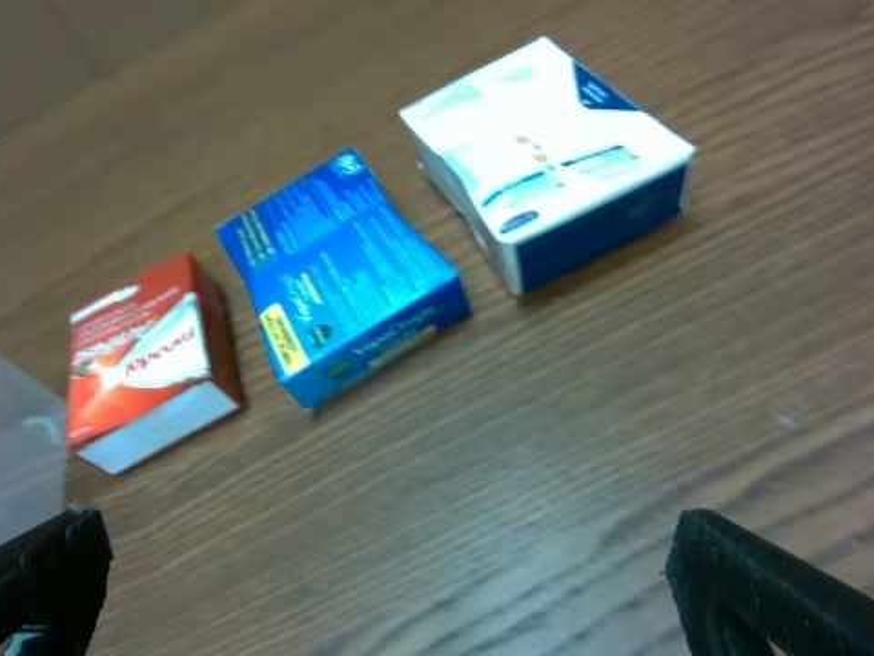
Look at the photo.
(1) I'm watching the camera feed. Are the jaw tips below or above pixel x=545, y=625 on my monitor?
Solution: The jaw tips appear above pixel x=545, y=625 in the image.
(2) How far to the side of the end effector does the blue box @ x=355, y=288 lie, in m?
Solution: Looks like 0.011 meters to the left.
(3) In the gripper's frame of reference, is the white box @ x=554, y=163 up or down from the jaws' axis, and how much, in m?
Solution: You'd move 0.033 meters up.
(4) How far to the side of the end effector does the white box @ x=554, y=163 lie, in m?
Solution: Looks like 0.067 meters to the right.
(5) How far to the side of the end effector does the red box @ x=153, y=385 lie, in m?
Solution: Looks like 0.096 meters to the left.
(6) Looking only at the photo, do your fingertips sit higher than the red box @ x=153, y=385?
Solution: No.
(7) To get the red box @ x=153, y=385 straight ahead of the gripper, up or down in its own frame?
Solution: The gripper should go down.
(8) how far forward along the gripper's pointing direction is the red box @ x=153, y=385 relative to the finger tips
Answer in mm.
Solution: 143 millimeters forward.
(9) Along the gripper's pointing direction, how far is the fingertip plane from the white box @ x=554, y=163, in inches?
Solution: The white box @ x=554, y=163 is 6.5 inches ahead.
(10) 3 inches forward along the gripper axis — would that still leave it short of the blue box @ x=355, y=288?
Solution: yes
